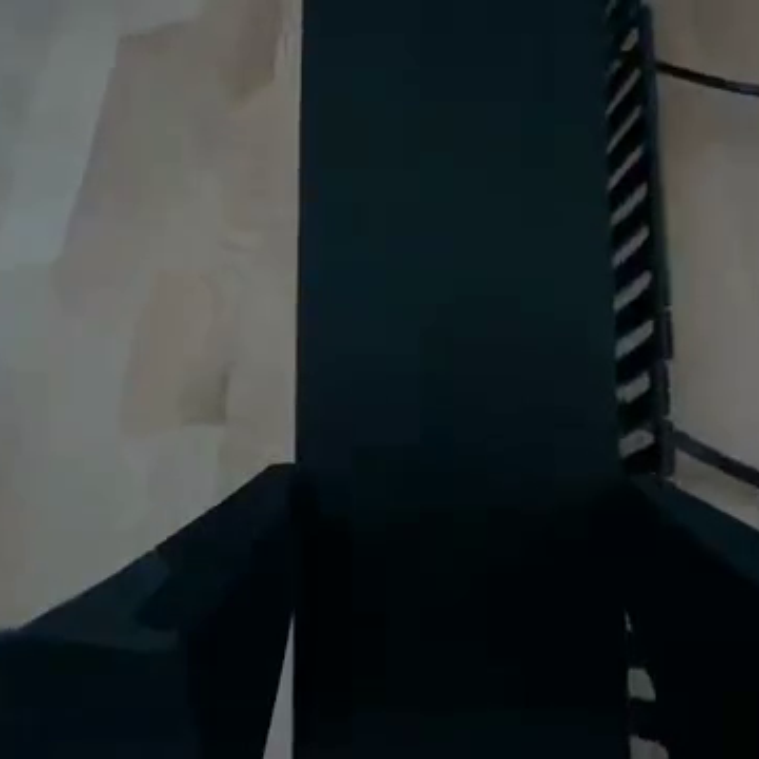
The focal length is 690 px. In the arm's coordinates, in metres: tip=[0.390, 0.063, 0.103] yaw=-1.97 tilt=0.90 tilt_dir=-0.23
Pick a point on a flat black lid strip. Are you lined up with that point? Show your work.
Flat black lid strip: pixel (448, 317)
Spot straight below the gripper: (460, 499)
Offset right in the picture: about 0.001 m
Offset up in the picture: about 0.025 m
Picture right, in the arm's axes = (cos(yaw), sin(yaw)) = (cos(-1.97), sin(-1.97)) = (-0.389, -0.921)
Picture up, in the arm's axes = (-sin(yaw), cos(yaw)) = (0.921, -0.389)
Move = offset right * picture right + offset up * picture up = 0.001 * (-0.389, -0.921) + 0.025 * (0.921, -0.389) = (0.023, -0.011) m
New position = tip + move = (0.390, 0.063) + (0.023, -0.011) = (0.413, 0.052) m
Distance to move = sqrt(0.023^2 + (-0.011)^2) = 0.025 m
Lined up (within 0.02 m)? 0.025 >= 0.02, so no
